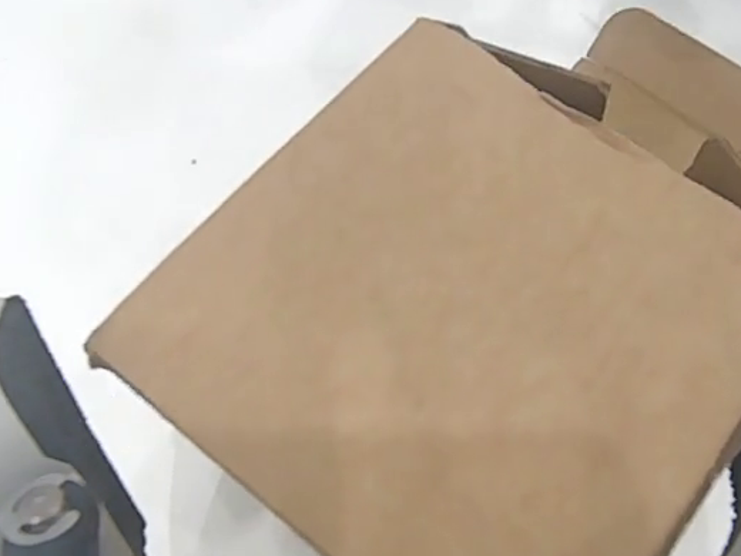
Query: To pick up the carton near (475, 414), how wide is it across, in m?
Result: about 0.082 metres
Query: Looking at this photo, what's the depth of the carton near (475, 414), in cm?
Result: about 9.3 centimetres
